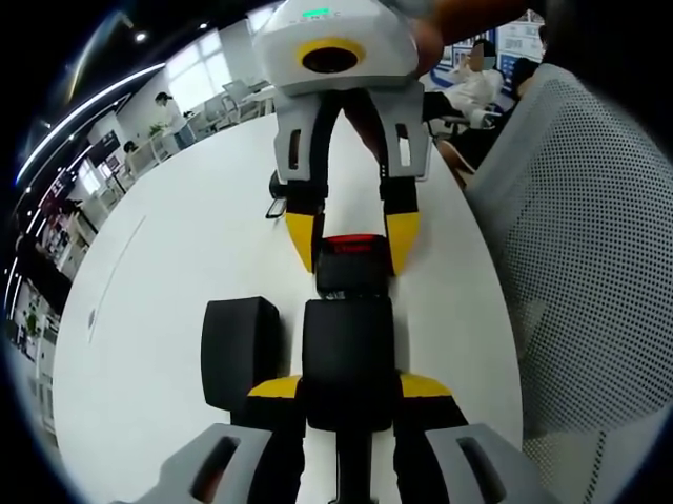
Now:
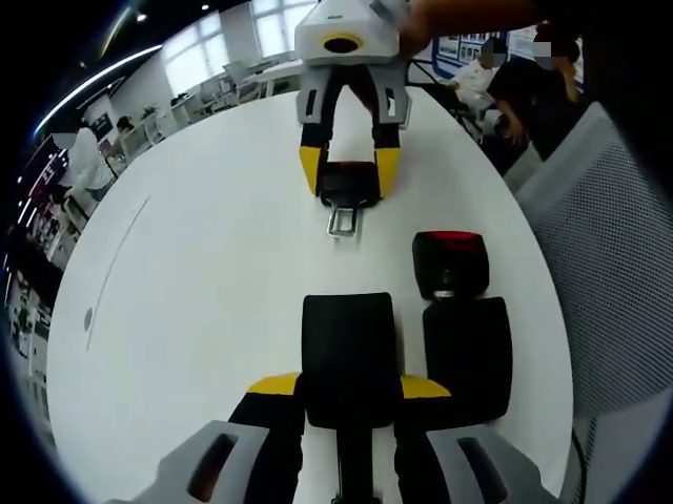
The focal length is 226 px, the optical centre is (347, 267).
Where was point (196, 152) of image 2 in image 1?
[186, 172]
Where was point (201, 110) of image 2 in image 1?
[206, 128]
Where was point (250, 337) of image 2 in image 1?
[194, 321]
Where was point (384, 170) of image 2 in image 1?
moved
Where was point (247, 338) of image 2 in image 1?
[192, 322]
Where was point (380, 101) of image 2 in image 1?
moved
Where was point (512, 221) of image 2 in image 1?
[455, 214]
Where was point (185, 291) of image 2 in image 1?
[160, 287]
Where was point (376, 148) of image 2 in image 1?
moved
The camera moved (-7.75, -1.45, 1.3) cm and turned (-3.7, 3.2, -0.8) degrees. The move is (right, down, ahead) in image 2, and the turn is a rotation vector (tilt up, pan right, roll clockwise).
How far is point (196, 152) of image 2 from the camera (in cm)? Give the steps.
In image 1: (186, 172)
Lens distortion: too large to triangulate
Estimated depth ≈ 32.9 cm
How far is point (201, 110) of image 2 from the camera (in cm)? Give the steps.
In image 1: (206, 128)
Lens distortion: too large to triangulate
Estimated depth ≈ 208.4 cm
